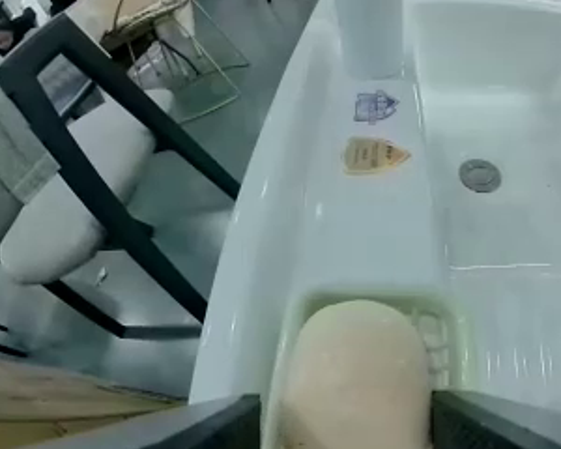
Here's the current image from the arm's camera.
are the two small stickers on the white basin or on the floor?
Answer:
basin
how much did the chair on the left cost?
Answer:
i can't tell the chair's price from a photo.
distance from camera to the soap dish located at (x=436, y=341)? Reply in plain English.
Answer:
The distance from the camera to the soap dish located at (x=436, y=341) comes out to 4.4 inches.
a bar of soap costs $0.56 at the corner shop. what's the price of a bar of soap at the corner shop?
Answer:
$0.56
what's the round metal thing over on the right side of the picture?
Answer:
it's a drain in the white basin.
